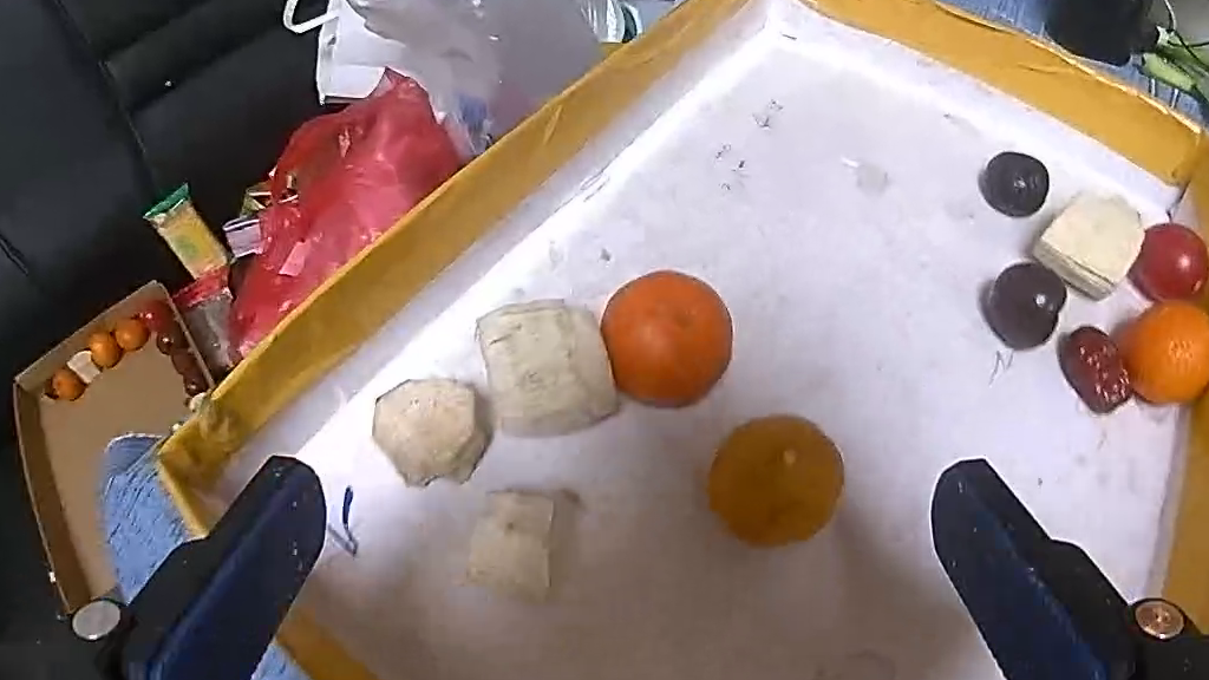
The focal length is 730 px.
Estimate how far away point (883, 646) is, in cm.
15.1
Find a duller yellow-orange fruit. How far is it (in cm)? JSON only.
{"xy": [777, 478], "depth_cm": 15.6}
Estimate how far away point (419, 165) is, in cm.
55.8
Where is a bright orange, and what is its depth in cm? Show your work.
Position in the image: (668, 337)
Edges: (651, 272), (689, 405)
Span in pixels = sqrt((689 - 651)**2 + (405 - 272)**2) = 138 px
True span ~ 3.6 cm
Depth = focal length * true span / span in pixels = 730 * 3.6 / 138 = 19.0 cm
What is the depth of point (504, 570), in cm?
14.4
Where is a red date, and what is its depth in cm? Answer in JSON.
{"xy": [1096, 366], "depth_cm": 19.1}
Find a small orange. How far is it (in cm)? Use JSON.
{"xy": [1167, 353], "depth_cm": 18.0}
